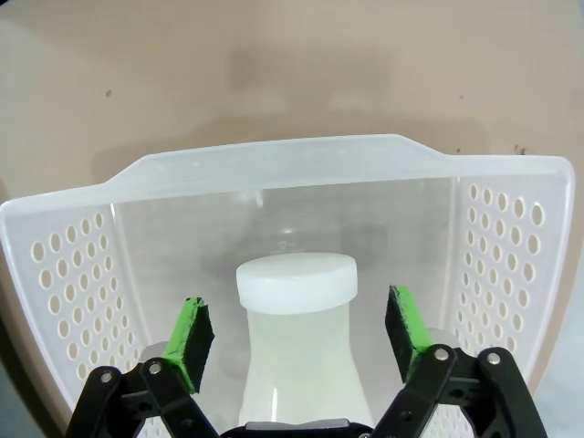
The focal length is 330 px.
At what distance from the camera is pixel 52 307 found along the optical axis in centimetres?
11.3

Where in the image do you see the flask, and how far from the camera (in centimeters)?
(296, 374), 12.4 centimeters

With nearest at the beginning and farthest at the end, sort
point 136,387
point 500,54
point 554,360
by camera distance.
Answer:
point 136,387, point 500,54, point 554,360

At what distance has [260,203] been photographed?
166 millimetres

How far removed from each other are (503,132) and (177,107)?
179 mm

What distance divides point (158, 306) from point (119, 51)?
14.6 centimetres

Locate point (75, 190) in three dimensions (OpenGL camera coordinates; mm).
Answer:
(-68, 12, -88)

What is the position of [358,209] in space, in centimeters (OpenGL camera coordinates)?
(3.4, 0.9, -16.9)

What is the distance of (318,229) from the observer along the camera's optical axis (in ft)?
0.561

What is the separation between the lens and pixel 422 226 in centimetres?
17.2

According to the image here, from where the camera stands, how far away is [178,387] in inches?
3.29

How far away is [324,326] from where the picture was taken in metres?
0.126

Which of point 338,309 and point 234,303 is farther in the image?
point 234,303

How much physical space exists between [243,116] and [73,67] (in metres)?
0.107

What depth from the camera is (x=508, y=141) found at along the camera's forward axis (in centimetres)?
16.0

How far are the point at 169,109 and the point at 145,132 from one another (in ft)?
0.058

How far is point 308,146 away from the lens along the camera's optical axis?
8.5cm

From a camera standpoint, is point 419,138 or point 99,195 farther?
point 419,138
